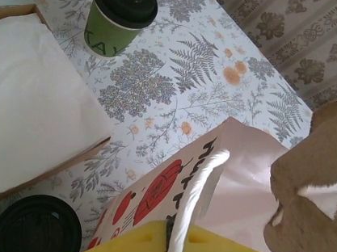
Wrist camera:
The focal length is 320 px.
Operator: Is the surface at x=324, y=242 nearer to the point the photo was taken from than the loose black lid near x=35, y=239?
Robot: yes
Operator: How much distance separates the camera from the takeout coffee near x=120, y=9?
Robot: 38.7 cm or so.
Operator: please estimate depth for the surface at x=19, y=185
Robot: It's roughly 32.1 cm from the lens.
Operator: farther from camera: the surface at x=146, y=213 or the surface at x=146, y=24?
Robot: The surface at x=146, y=24 is further away.
